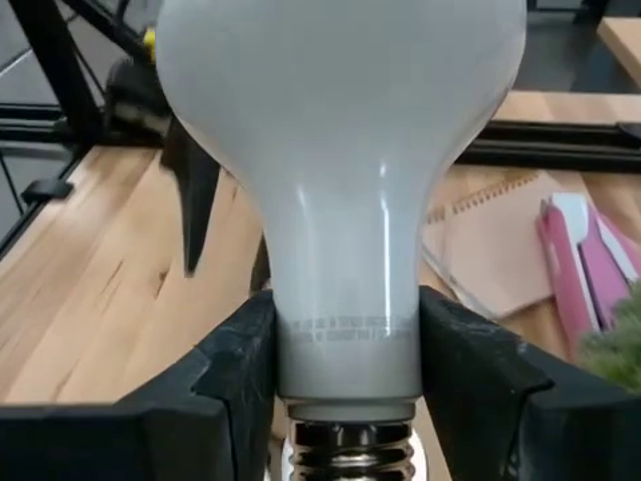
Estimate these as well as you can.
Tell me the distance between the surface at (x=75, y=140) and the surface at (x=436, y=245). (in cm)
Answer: ~49.7 cm
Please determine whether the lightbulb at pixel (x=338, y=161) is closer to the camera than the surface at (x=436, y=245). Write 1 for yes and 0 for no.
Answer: 1
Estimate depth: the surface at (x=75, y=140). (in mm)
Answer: ~583 mm
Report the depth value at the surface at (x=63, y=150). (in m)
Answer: ~0.584 m
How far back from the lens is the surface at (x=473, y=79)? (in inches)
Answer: ~3.5 in
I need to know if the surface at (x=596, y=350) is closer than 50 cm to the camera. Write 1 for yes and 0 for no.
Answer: 1
